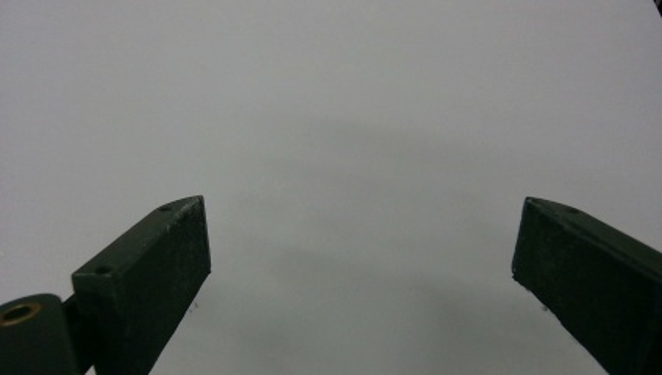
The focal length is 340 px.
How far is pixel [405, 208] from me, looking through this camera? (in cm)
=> about 13.5 cm
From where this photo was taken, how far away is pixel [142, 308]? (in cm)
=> about 6.3 cm
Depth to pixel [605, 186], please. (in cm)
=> about 14.2 cm
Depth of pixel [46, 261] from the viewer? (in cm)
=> about 12.1 cm
